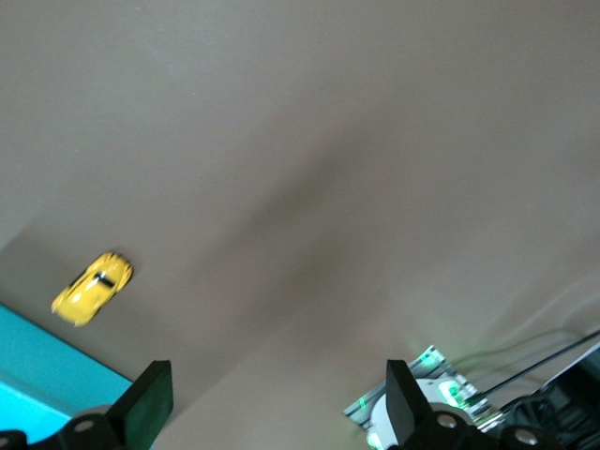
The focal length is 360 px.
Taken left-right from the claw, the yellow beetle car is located 231 mm left.
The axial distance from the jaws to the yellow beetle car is 279 mm.
